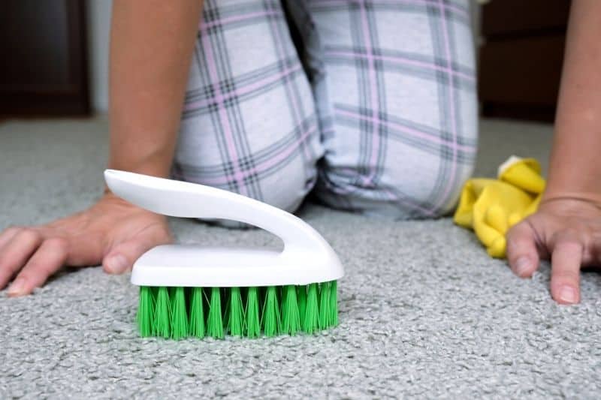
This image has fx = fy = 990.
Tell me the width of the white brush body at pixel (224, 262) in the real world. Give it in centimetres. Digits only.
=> 5.7
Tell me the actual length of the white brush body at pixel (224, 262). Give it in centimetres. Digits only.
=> 15.1
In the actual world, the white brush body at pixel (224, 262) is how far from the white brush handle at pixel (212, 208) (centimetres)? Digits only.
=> 3.5
